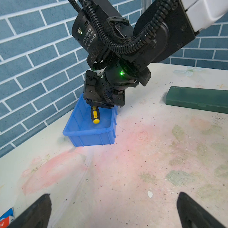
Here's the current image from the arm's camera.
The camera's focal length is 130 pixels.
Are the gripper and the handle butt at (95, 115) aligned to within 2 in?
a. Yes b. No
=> b
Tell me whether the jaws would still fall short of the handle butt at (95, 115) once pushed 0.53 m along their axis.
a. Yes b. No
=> b
